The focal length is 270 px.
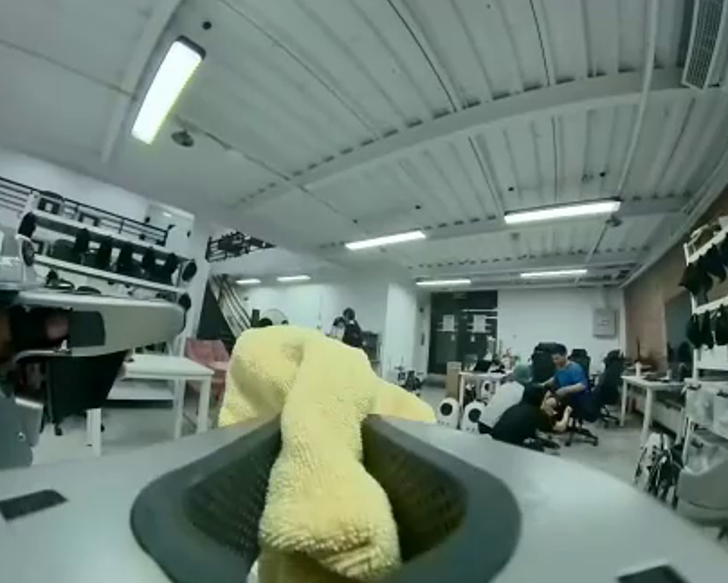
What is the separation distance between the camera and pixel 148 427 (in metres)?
2.189

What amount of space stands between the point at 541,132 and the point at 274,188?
114.89 inches

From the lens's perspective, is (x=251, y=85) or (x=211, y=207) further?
(x=211, y=207)

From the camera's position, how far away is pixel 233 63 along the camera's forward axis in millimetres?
1440

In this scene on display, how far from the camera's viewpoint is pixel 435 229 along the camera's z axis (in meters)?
4.155

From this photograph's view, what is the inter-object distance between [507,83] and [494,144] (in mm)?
693

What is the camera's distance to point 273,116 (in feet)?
6.569

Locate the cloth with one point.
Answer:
(319,510)

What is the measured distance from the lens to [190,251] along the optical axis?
3.437m

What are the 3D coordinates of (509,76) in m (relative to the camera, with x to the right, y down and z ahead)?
(1.082, -1.509, 1.539)

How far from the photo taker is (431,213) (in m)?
3.689

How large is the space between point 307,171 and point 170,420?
10.899 feet

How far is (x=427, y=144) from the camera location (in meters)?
2.107

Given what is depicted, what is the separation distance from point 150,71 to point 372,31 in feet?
5.465

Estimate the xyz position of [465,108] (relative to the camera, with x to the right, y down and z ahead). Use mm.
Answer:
(855, -1453, 1902)

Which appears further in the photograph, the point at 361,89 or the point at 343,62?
the point at 361,89

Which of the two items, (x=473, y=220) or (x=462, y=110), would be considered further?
(x=473, y=220)

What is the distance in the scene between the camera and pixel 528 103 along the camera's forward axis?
1625 mm
